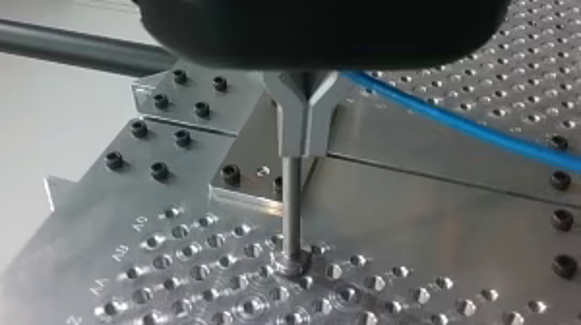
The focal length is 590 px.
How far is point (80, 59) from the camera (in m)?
0.511
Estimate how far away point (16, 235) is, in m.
1.225
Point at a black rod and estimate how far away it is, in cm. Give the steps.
Location: (53, 45)
Opposite edges: (4, 52), (9, 21)
Size in pixels = √((9 − 4)² + (52 − 21)²) = 31 px
Real size ≈ 2.8 cm
Distance from the camera = focal length × real size ÷ size in pixels = 590 × 2.8 ÷ 31 = 53.3 cm
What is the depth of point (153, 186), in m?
0.332
